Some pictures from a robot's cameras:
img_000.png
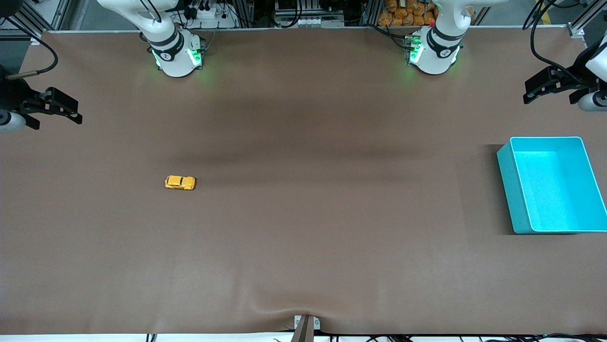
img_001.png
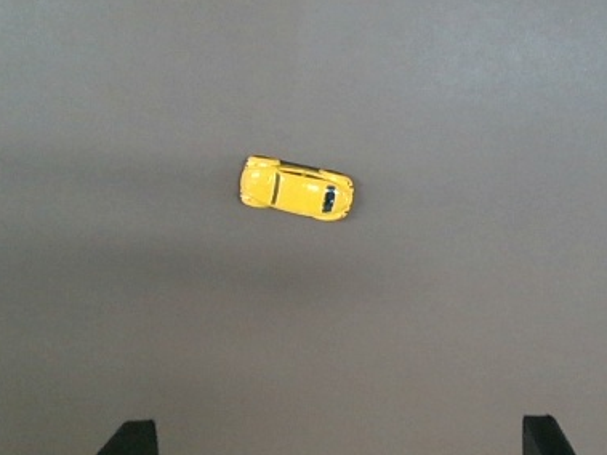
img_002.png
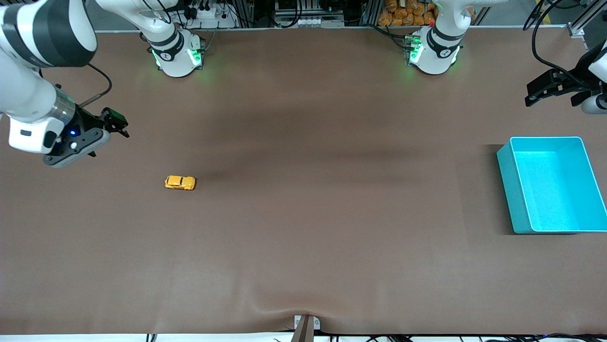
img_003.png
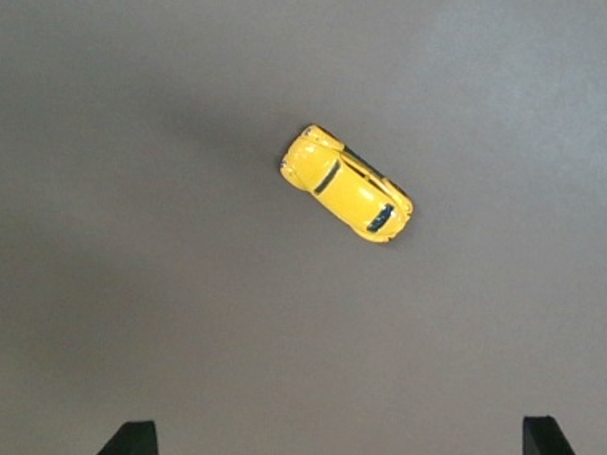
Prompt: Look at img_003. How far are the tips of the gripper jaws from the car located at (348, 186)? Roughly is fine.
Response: 29 centimeters.

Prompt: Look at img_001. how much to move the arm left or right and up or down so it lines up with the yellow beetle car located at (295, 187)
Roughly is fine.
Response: Left: 6 centimeters / up: 3 centimeters.

